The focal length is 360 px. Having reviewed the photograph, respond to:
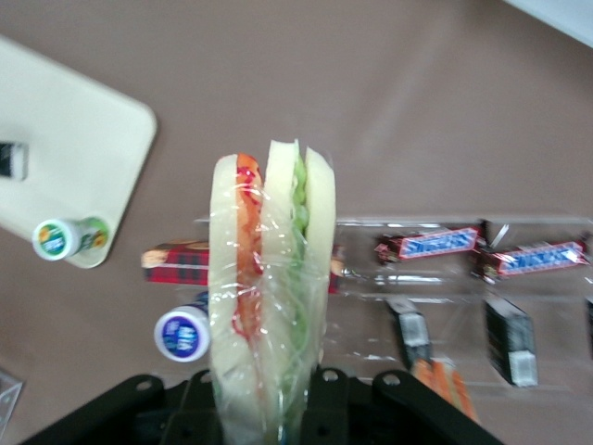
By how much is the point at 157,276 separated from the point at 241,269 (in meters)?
0.341

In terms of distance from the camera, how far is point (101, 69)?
533 mm

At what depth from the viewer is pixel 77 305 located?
0.570 metres

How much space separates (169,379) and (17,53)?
21.98 inches

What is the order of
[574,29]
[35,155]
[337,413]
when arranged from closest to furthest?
[337,413]
[574,29]
[35,155]

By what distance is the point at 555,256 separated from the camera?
42.9 cm

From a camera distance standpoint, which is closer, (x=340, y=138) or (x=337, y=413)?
(x=337, y=413)

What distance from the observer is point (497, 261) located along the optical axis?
44.1 centimetres

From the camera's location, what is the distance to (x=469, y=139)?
474mm

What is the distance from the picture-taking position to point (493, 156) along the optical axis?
472 millimetres

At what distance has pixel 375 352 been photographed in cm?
50.9

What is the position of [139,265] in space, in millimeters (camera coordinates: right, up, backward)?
(-249, -66, -550)

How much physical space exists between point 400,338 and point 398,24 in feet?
1.318

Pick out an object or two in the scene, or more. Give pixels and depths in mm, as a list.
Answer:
- sandwich (271, 297): 126 mm

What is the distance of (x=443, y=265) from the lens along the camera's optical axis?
479 millimetres

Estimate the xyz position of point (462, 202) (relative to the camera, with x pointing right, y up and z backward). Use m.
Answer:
(0.219, 0.028, -0.481)

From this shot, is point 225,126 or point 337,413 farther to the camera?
point 225,126

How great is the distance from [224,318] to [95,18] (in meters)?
0.598
